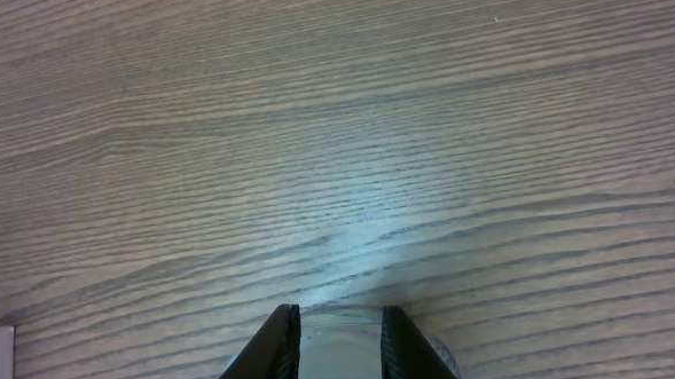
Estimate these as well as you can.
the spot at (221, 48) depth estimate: 27 cm
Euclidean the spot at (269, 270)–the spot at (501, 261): 14 cm
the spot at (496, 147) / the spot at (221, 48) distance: 20 cm
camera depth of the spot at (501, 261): 22 cm
